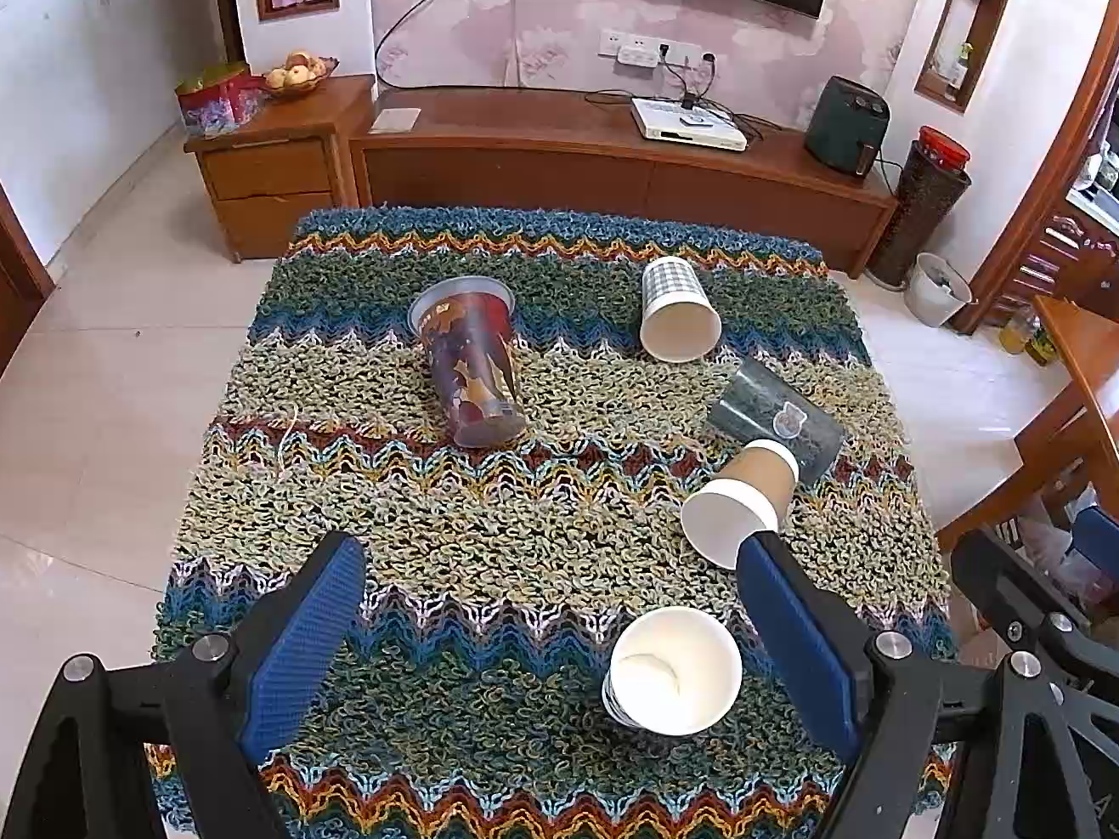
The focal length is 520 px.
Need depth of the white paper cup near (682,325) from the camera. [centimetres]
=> around 46.4 centimetres
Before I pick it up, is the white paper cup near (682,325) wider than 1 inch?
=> yes
